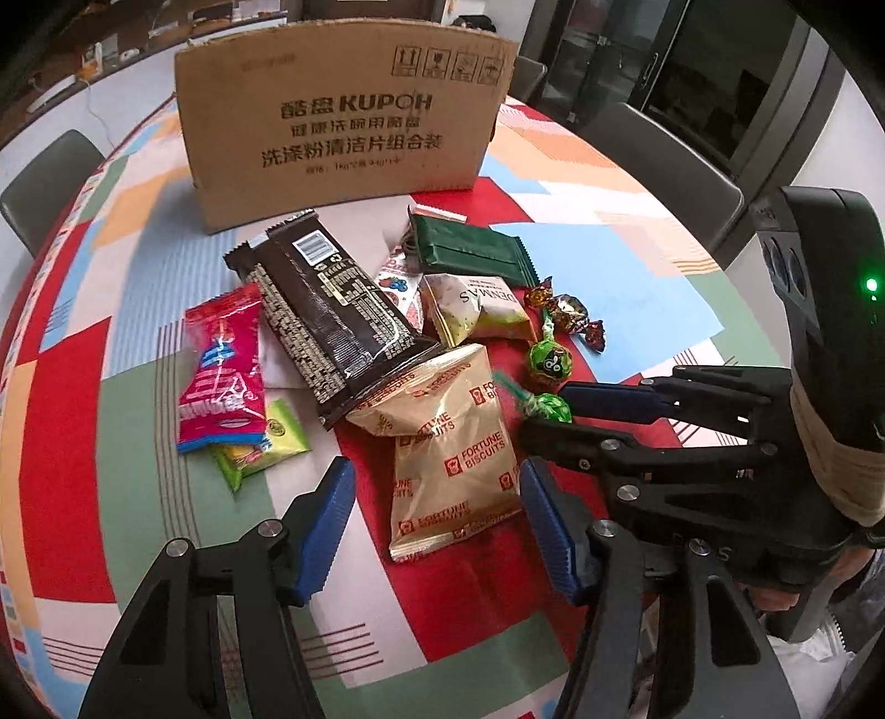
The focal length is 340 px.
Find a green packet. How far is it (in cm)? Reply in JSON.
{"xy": [284, 435], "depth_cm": 13.7}
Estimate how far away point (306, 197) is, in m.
0.22
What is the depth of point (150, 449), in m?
0.12
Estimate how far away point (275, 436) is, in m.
0.13
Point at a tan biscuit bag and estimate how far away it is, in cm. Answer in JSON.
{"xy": [456, 460], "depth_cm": 11.9}
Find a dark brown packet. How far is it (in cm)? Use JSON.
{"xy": [321, 305], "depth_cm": 14.4}
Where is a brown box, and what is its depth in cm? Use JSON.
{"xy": [299, 115], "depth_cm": 15.5}
